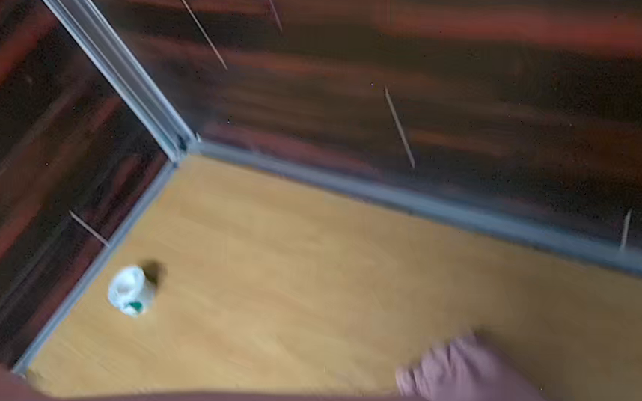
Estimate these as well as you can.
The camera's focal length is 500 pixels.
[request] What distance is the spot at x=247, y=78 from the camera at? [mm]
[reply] Maybe 631 mm.
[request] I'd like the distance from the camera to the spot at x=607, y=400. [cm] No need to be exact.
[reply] I'd say 39 cm.
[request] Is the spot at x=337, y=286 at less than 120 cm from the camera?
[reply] yep
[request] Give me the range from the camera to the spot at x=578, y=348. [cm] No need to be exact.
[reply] Approximately 43 cm.
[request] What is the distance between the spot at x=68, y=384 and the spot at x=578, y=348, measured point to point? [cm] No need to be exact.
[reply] Looks like 60 cm.
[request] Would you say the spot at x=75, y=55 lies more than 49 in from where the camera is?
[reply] nope
